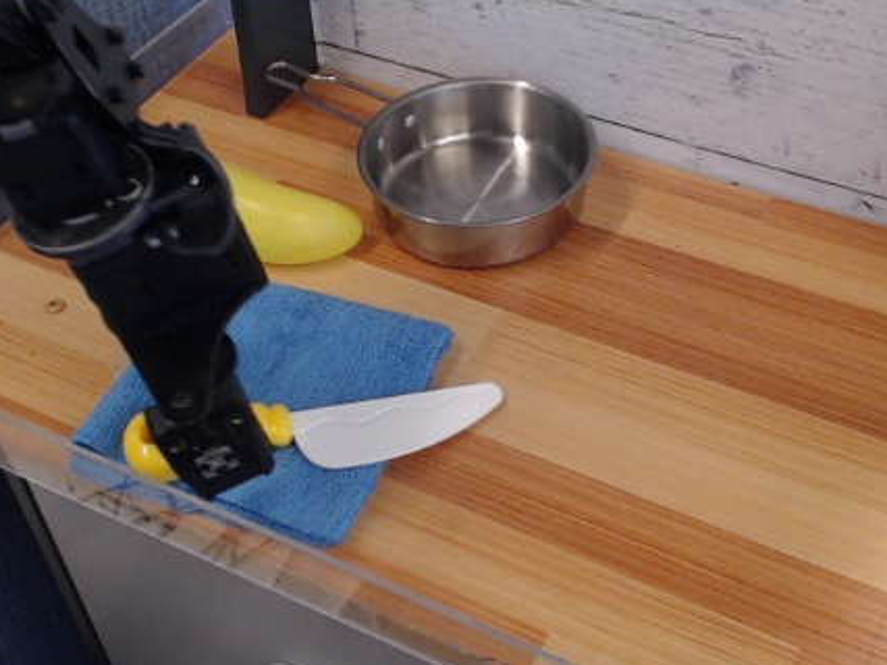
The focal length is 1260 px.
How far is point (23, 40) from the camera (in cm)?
28.6
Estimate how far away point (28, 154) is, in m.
0.321
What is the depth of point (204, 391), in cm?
37.2
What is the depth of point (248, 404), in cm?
38.3
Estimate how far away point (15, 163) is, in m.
0.322
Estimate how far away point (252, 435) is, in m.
0.383
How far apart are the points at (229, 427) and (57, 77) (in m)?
0.112
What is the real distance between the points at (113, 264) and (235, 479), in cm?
9.1
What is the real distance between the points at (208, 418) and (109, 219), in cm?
6.7
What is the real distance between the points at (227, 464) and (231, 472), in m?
0.005
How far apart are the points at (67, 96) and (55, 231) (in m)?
0.040
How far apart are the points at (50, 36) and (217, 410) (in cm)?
12.0
